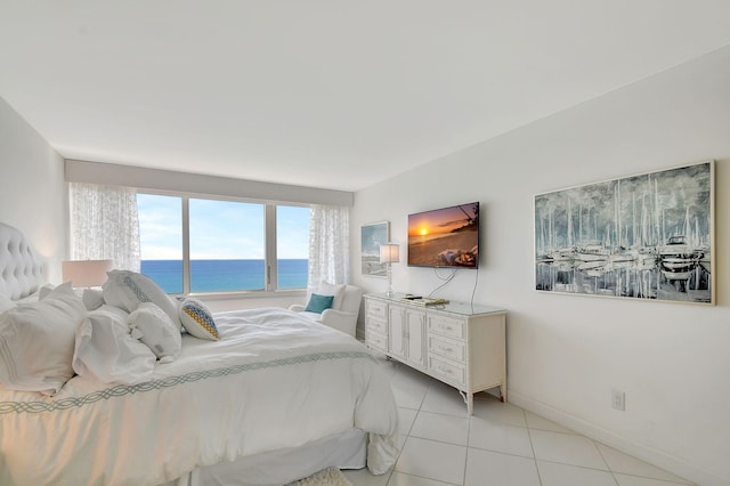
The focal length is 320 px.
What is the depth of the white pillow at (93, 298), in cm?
217.8
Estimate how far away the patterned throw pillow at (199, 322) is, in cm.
227.1
